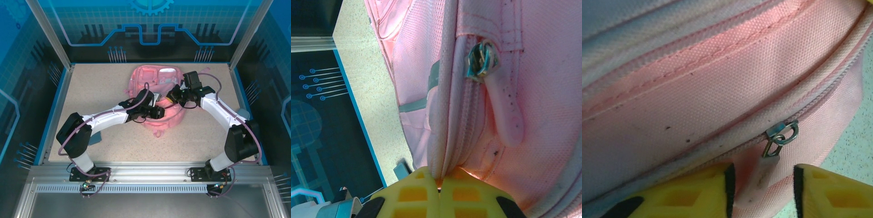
Quick check: the student bag seen at (720, 87) or the small metal slider seen at (781, 132), which is closer to the claw?
small metal slider
